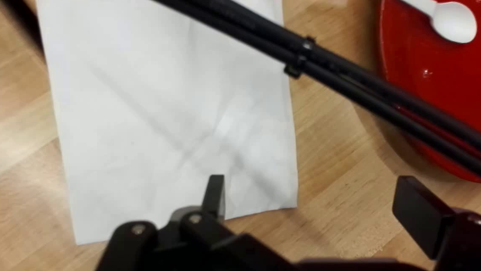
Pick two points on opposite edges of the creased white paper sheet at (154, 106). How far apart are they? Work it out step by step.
True size ≈ 16.7 cm
Edge pixels: (56, 123), (288, 84)
Size in the image = sqrt((288 - 56)^2 + (123 - 84)^2) = 235 px
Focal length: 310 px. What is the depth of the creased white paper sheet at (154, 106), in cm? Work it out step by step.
Distance = focal length * true size / size in the image = 310 * 16.7 / 235 = 22.0 cm
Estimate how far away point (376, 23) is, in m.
0.249
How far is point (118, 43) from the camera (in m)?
0.213
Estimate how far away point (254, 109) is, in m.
0.242
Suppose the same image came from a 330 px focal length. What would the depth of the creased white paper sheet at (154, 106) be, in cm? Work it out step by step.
Distance = focal length * true size / size in the image = 330 * 16.7 / 235 = 23.5 cm
